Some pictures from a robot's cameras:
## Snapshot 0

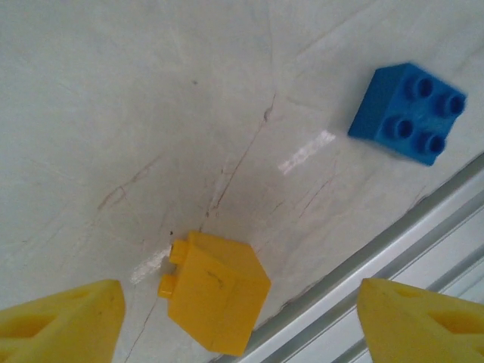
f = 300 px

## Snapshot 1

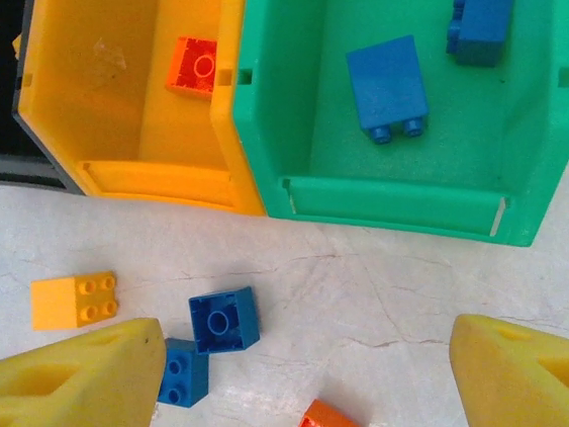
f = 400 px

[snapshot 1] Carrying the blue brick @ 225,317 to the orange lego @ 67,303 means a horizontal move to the left in the frame.
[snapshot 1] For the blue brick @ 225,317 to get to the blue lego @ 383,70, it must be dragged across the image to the right.
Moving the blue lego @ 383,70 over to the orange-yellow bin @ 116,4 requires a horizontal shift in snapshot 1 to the left.
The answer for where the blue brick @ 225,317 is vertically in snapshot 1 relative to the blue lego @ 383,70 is down.
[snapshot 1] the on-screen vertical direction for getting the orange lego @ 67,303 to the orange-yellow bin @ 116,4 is up
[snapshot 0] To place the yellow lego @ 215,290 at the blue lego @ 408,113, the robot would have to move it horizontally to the right in the image.
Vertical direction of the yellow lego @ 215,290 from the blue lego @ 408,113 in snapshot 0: down
